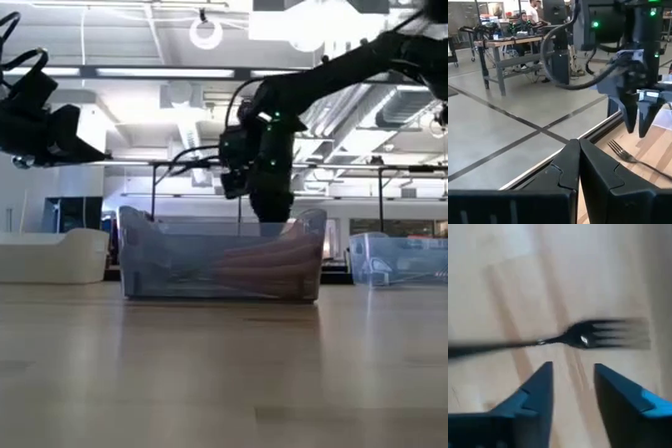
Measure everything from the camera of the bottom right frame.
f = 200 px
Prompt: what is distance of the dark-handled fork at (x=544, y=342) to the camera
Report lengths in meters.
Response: 0.163 m.

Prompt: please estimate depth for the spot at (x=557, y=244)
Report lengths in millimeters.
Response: I'd say 143 mm.

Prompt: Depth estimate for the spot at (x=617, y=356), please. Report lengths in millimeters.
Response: Maybe 160 mm.

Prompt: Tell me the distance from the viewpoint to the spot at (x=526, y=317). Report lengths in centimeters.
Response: Looks like 15.9 cm.

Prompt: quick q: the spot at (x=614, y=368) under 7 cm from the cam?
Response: No

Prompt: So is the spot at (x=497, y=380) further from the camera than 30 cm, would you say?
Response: No

